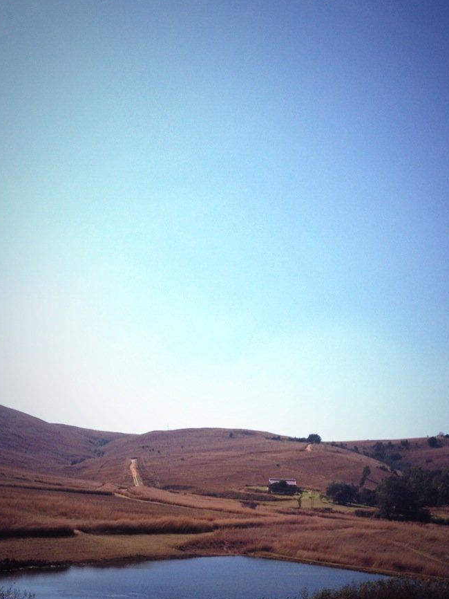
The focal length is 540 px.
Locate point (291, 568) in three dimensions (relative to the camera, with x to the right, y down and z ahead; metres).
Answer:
(5.05, 20.17, 40.38)

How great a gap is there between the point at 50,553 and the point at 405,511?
51686mm

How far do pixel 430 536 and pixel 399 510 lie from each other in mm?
22415

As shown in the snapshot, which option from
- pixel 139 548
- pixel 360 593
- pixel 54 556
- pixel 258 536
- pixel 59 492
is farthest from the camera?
pixel 59 492

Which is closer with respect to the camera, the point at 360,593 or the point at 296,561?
the point at 360,593

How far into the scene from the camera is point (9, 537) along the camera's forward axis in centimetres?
3960

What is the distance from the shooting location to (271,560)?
142ft

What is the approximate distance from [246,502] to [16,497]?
34.2m

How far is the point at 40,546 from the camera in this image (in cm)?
3801

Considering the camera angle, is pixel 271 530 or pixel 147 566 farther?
pixel 271 530

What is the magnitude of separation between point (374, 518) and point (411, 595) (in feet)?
155

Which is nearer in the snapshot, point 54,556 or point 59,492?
point 54,556

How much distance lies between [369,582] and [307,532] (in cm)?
2711

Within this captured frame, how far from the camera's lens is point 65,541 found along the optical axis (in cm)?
4100

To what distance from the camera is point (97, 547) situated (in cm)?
4000

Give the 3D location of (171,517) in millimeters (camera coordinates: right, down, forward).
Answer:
(-5435, 22455, 55375)

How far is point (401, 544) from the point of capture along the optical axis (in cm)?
4755

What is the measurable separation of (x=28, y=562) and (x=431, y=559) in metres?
30.2

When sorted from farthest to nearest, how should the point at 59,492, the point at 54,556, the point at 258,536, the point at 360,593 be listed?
the point at 59,492 > the point at 258,536 > the point at 54,556 > the point at 360,593

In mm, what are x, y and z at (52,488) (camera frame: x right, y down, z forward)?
(-24197, 26583, 75639)

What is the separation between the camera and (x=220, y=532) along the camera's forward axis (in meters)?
50.8

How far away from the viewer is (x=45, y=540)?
4029 centimetres

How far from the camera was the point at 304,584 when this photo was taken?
34927 millimetres
